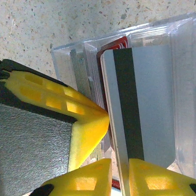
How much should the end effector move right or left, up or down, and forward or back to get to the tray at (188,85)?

Right by 5.7 cm, up by 2.5 cm and forward by 6.3 cm

